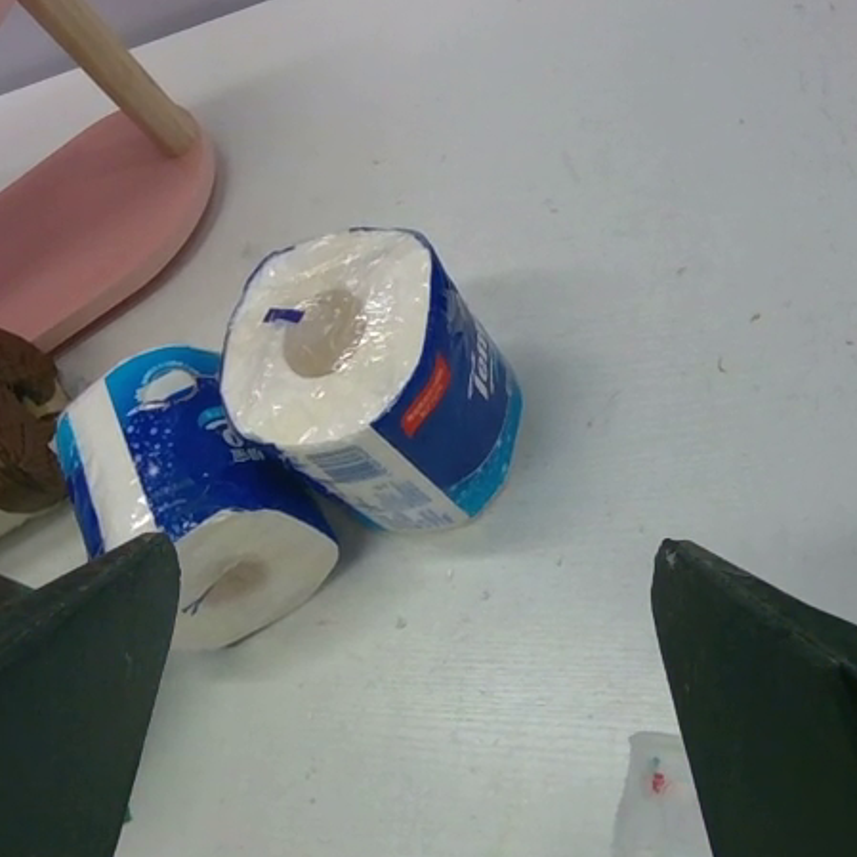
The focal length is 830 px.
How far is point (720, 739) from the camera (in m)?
0.114
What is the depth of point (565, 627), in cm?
36.4
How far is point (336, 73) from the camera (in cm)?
58.9
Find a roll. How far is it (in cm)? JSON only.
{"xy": [371, 384], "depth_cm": 31.9}
